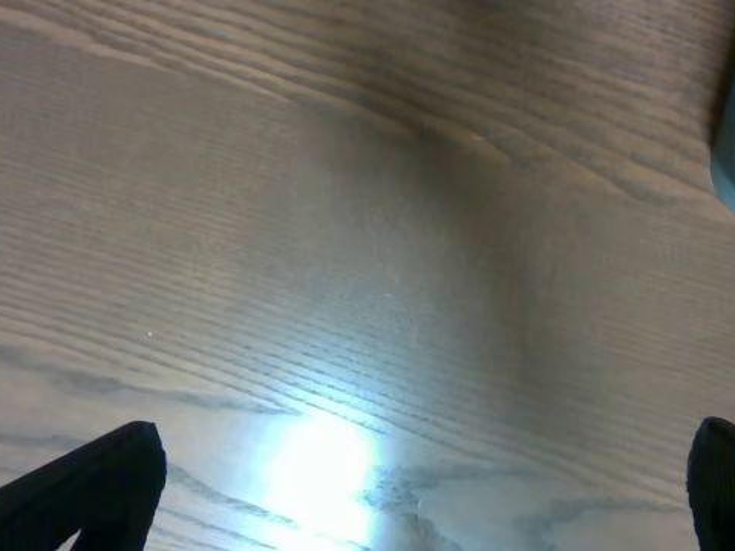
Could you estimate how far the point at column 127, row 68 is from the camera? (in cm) roughly 30.7cm
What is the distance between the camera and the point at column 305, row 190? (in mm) roughly 305mm
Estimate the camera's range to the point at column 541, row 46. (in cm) roughly 29.7cm
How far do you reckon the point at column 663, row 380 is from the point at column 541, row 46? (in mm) roughly 222mm
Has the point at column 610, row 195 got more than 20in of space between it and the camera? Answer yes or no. no
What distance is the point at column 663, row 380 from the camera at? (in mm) roughly 300mm
